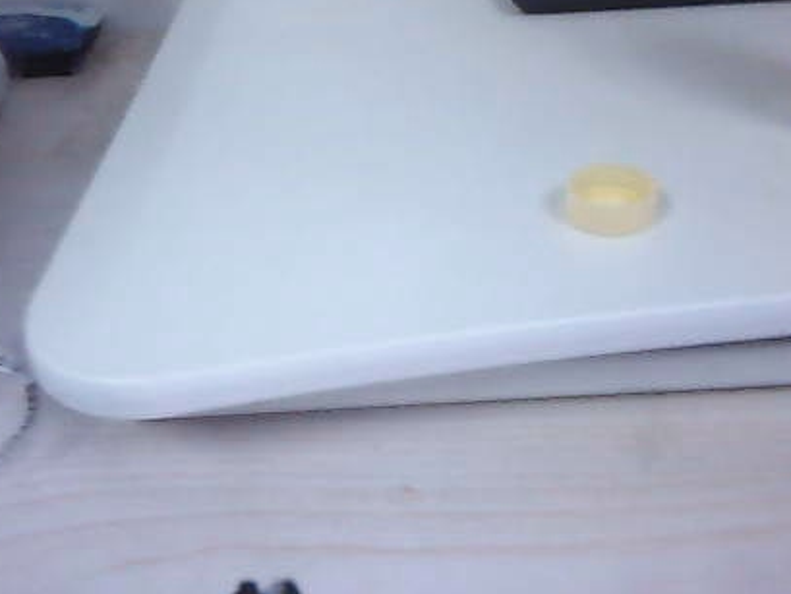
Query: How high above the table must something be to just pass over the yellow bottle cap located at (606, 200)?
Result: Its top is 72 millimetres up.
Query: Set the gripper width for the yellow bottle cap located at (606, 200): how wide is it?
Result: Just about 34 millimetres.
